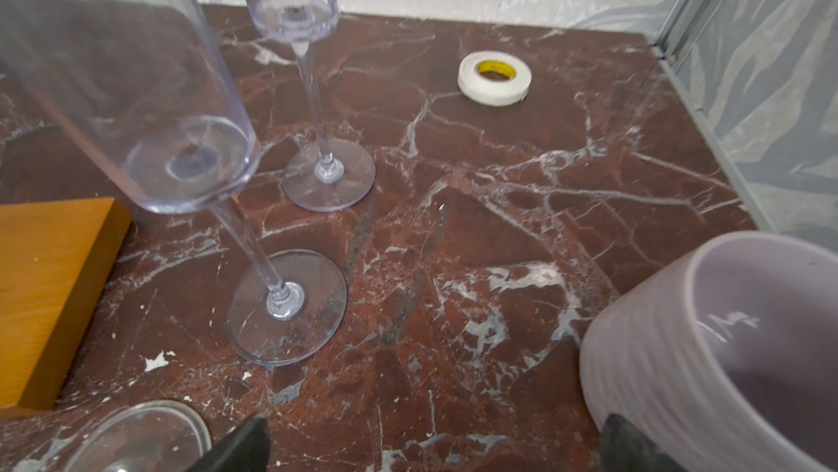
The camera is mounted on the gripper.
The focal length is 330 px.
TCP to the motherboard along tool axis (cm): not in this picture
